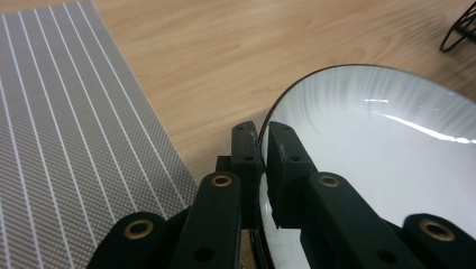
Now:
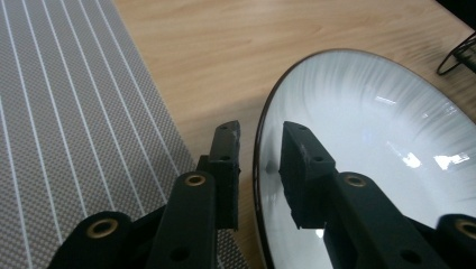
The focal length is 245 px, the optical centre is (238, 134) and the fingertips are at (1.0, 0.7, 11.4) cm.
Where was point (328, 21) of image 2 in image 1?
[319, 14]
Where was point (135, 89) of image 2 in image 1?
[129, 106]
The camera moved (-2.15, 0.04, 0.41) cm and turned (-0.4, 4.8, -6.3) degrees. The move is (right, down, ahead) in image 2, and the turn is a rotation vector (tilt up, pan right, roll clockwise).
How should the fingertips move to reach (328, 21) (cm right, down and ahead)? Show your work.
Same point in image 1: (319, 14)
Lens distortion: small
Corrected for the turn = (319, 14) rotated by (0.4, -4.8, 6.3) degrees = (309, 23)
Shift in x = 309 - 328 = -19 px
Pixels from centre = 309 - 238 = 71 px
Depth = (focal length · move right - pixels from centre · move ahead) / shift = (245 · (-2.15) - 71 · 0.41) / (-19) = (-526.75 - 29.11) / (-19) = -555.86 / (-19) = 29.3 cm
Right of the camera ≈ 10.9 cm
Down from the camera ≈ -13.7 cm
Offset = (right, down, depth) - fingertips = (10.9, -13.7, 29.3) - (1.0, 0.7, 11.4) = (9.9, -14.4, 17.9) cm
Between the fingers? no
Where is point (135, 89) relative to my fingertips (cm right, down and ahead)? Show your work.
Same point in image 1: (129, 106)
Lens distortion: small
Corrected for the turn = (129, 106) rotated by (0.4, -4.8, 6.3) degrees = (107, 90)
Shift in x = 107 - 135 = -28 px
Pixels from centre = 107 - 238 = -131 px
Depth = (focal length · move right - pixels from centre · move ahead) / shift = (245 · (-2.15) - (-131) · 0.41) / (-28) = (-526.75 - (-53.71)) / (-28) = -473.04 / (-28) = 16.9 cm
Right of the camera = (x - centre x) · depth / focal length = (135 - 238) · 16.9 / 245 = -7.1 cm
Down from the camera = (y - centre y) · depth / focal length = (89 - 134) · 16.9 / 245 = -3.1 cm
Offset = (right, down, depth) - fingertips = (-7.1, -3.1, 16.9) - (1.0, 0.7, 11.4) = (-8.1, -3.8, 5.5) cm
Between the fingers? no
